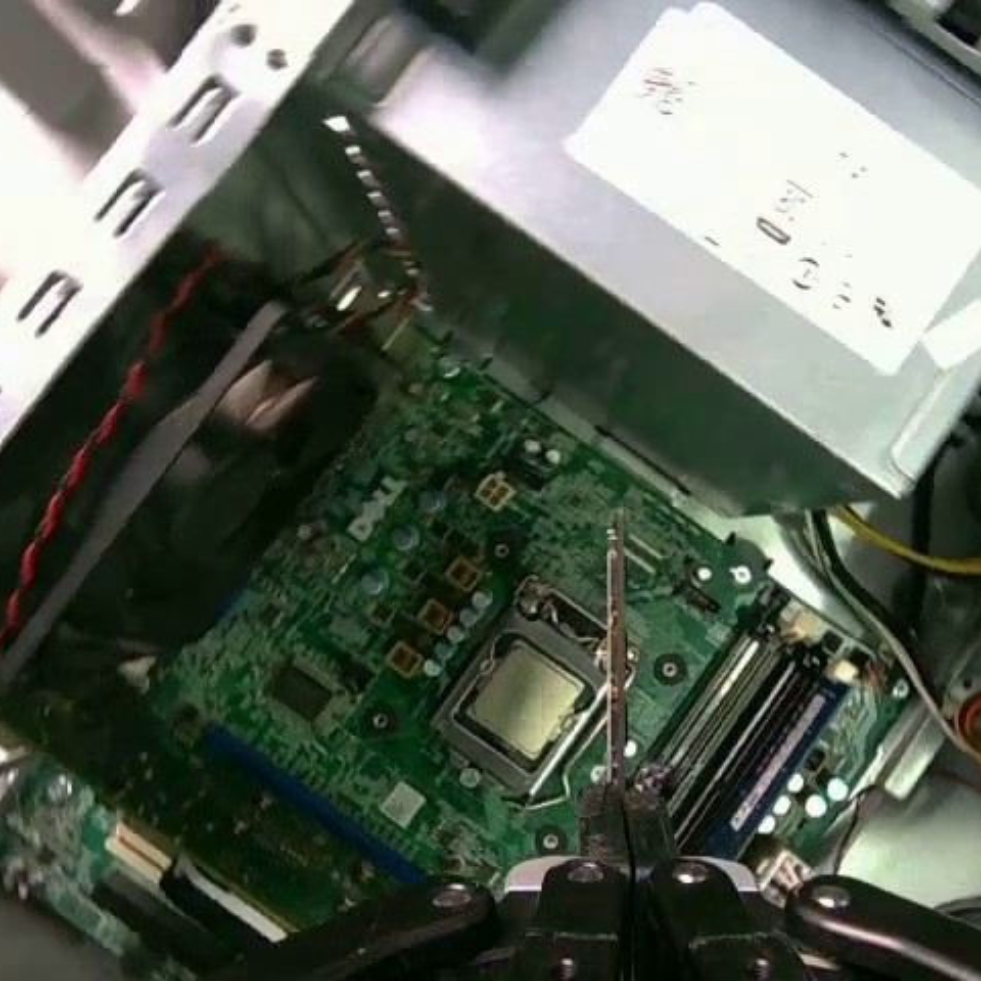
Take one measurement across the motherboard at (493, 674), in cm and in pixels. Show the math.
Actual size ~ 18.5 cm
Endpoints: (281, 927), (656, 481)
Size in the image = sqrt((656 - 281)**2 + (927 - 481)**2) = 583 px
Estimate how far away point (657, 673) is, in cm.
29.6
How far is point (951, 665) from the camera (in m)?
0.309
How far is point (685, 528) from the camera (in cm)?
30.0
